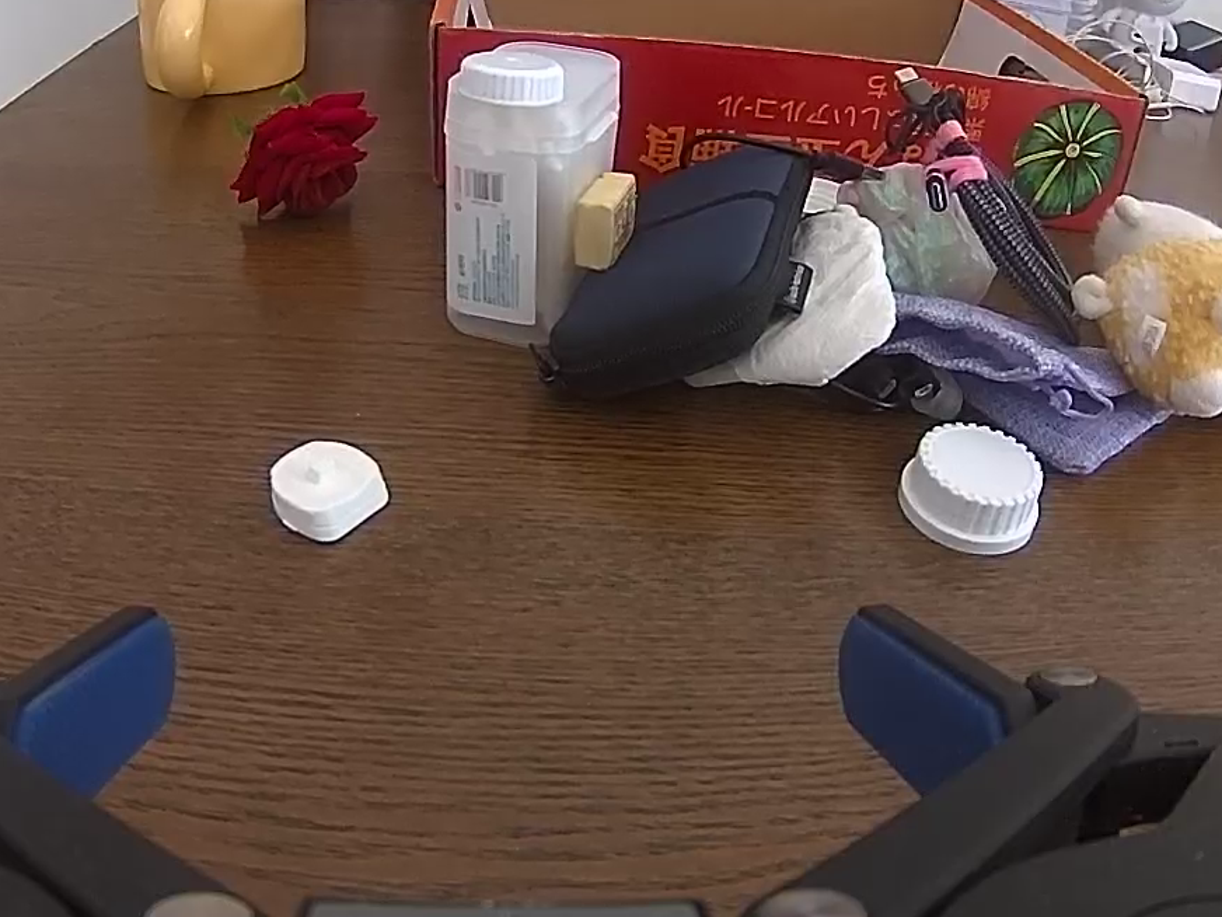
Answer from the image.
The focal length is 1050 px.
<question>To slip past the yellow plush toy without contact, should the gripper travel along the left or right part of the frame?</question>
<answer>left</answer>
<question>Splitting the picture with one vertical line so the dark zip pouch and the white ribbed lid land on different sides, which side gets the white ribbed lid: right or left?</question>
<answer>right</answer>
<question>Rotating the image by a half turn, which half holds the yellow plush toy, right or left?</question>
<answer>left</answer>
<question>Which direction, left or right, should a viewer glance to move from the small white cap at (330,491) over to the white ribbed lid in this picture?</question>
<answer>right</answer>
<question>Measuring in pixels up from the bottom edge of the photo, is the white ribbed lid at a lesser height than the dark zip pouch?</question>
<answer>yes</answer>
